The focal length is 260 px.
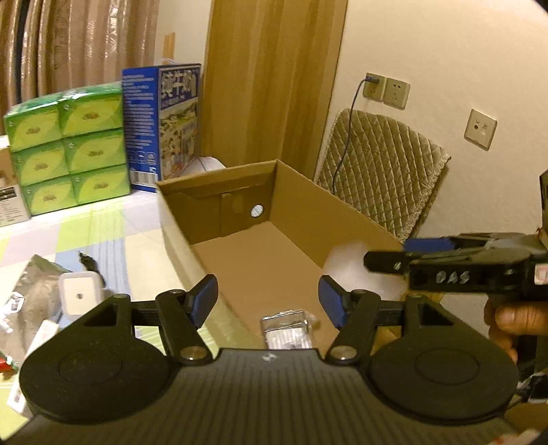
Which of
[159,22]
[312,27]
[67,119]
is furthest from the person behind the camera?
[159,22]

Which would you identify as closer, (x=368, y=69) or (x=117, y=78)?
(x=368, y=69)

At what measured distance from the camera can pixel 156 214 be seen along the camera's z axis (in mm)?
479

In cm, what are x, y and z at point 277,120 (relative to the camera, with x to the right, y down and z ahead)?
(2.6, -32.4, 81.1)

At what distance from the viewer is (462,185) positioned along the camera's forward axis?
1.888ft

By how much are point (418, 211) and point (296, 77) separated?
0.57 metres

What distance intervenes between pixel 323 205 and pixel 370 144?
0.49m

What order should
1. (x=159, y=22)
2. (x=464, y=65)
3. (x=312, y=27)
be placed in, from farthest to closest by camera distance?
1. (x=159, y=22)
2. (x=312, y=27)
3. (x=464, y=65)

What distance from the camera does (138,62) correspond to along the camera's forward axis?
108.7 centimetres

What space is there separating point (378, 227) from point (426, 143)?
0.47 meters

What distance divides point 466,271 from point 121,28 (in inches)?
59.96

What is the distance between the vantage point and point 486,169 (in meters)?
0.50

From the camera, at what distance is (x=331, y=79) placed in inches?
32.91

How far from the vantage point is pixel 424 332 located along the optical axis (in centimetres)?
6.1

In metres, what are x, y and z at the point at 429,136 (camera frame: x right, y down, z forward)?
(0.473, -0.241, 0.624)

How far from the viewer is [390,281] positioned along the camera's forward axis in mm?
295

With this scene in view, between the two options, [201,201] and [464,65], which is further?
[464,65]

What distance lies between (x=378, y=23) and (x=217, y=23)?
53.0 cm

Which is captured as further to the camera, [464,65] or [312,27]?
[312,27]

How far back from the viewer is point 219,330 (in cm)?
23.8

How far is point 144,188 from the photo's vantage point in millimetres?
536

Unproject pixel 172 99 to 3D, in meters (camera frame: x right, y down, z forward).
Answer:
(-0.209, -0.254, 0.480)

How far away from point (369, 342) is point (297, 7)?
2.863 ft
